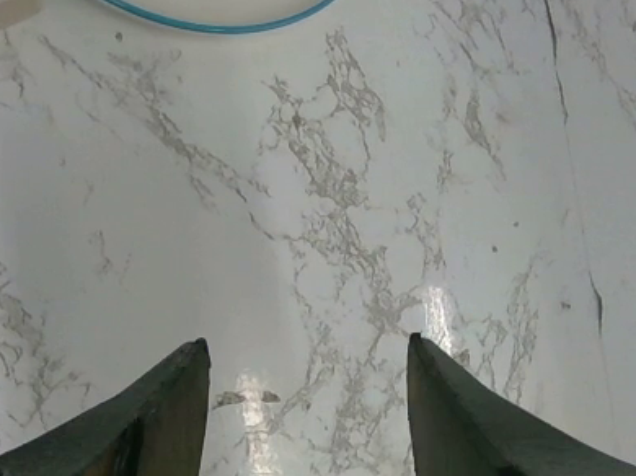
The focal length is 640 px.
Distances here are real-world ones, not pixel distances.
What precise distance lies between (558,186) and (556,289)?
0.063 metres

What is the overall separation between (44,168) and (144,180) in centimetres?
4.1

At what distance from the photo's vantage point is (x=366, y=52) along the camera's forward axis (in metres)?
0.343

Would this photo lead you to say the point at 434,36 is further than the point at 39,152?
Yes

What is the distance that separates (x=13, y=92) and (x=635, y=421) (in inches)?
15.50

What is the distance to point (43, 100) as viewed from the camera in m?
0.270

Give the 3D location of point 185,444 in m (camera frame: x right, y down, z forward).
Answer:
(-0.025, 0.039, 0.117)

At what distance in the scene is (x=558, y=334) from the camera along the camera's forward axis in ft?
1.238

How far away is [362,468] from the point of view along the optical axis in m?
0.312

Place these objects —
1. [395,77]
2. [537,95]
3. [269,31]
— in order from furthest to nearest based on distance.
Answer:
1. [537,95]
2. [395,77]
3. [269,31]

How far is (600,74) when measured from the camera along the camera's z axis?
41.9cm

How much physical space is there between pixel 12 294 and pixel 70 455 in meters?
0.198

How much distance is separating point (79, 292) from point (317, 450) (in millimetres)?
133

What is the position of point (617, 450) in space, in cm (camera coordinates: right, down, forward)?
(18.6, 13.2, 38.8)

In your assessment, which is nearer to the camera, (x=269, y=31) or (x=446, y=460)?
(x=446, y=460)

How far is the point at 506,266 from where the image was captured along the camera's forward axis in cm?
36.7

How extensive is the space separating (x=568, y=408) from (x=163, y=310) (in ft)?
0.808

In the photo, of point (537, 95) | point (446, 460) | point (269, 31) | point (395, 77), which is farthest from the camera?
point (537, 95)

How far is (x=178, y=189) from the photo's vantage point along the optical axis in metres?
0.291

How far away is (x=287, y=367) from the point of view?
0.302 meters

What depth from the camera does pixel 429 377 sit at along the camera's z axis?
0.386ft

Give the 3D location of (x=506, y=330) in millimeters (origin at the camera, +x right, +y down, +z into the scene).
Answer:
(107, 53, 361)

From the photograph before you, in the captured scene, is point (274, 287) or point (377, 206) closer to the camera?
point (274, 287)
